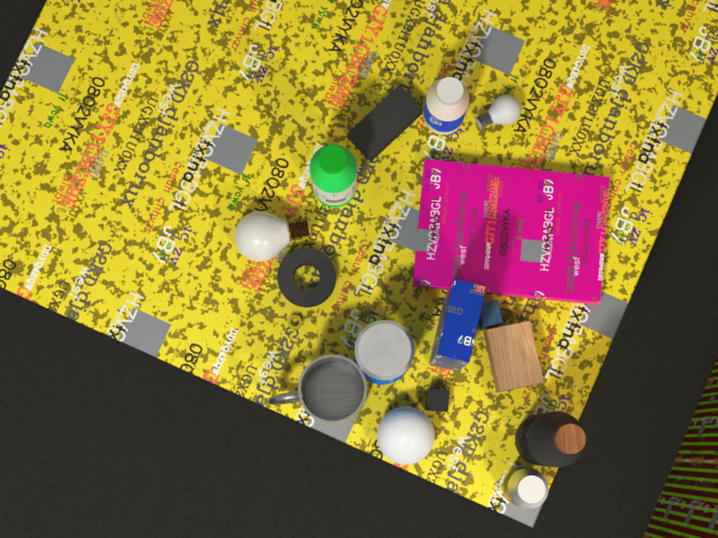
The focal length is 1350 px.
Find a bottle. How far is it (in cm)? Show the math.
Location: (334, 175)
Opposite edges: (310, 175), (356, 175)
Size in the image = 356 - 310 = 46 px
True size ≈ 5.1 cm
Distance = focal length · true size / size in the image = 1350 · 5.1 / 46 = 149.7 cm
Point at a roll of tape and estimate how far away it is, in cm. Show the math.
Location: (299, 261)
Opposite edges: (306, 248), (306, 307)
Size in the image = 307 - 248 = 59 px
True size ≈ 7.0 cm
Distance = focal length · true size / size in the image = 1350 · 7.0 / 59 = 160.2 cm
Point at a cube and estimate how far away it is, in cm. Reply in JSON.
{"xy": [437, 400], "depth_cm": 156.5}
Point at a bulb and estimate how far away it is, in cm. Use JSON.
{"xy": [500, 112], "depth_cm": 160.2}
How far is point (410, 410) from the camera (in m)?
1.538
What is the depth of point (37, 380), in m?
2.495
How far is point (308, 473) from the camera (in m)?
2.473
